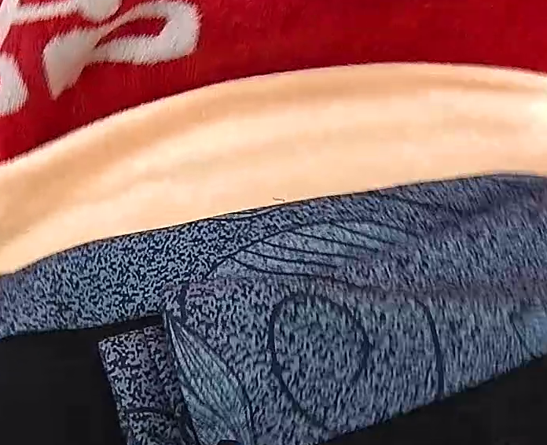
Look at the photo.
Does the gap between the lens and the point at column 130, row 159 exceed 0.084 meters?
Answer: Yes
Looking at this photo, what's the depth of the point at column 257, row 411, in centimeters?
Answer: Looks like 13.6 centimeters.
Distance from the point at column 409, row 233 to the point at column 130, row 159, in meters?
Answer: The distance is about 0.116 meters.
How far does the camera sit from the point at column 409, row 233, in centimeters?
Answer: It's roughly 16.3 centimeters from the lens.
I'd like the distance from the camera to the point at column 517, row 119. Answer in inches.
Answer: 8.0 inches or so.
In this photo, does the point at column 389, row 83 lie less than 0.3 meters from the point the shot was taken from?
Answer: Yes
